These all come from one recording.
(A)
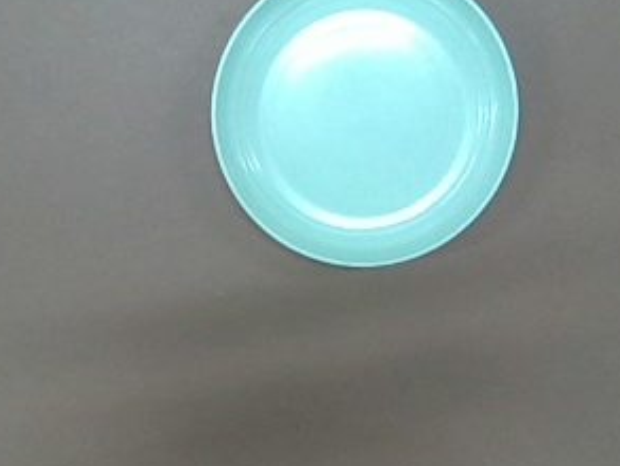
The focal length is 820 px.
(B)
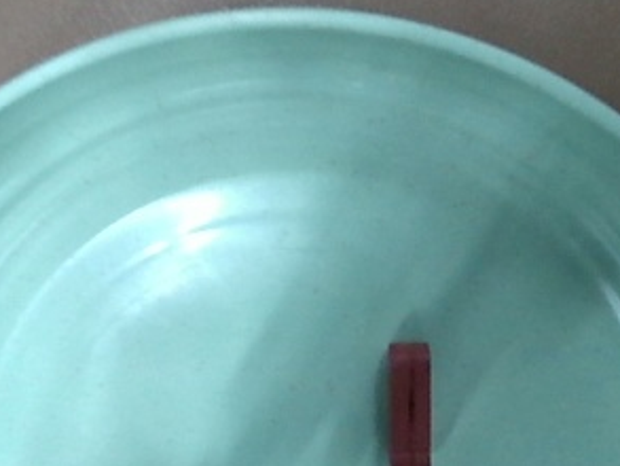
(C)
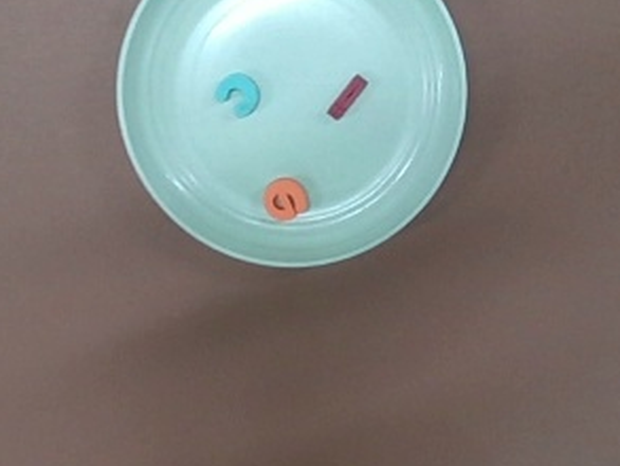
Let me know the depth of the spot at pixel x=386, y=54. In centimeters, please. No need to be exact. Approximately 48 cm.
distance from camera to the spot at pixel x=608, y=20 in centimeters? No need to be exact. It's about 49 cm away.
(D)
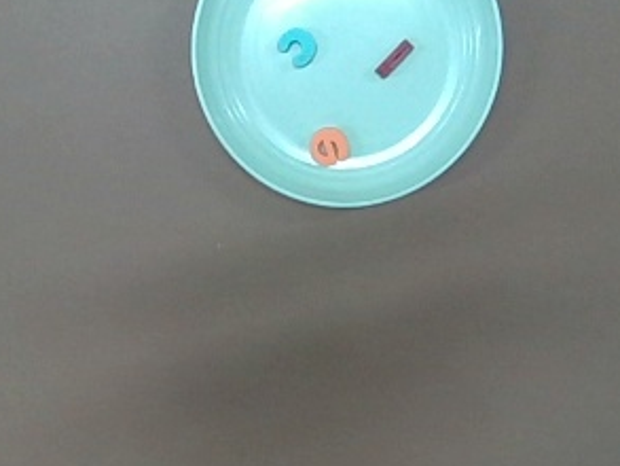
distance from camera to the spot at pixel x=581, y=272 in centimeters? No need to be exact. The camera is 58 cm from the spot at pixel x=581, y=272.
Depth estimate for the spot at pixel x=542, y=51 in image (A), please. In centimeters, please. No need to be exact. It's 55 cm away.
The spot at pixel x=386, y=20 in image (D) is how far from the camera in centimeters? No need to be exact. Its depth is about 54 cm.
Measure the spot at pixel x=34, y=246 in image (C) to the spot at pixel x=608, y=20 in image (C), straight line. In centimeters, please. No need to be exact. Straight line: 37 cm.
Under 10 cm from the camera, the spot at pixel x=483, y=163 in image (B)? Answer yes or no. No
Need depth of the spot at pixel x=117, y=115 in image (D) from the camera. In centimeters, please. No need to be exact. Its depth is about 55 cm.
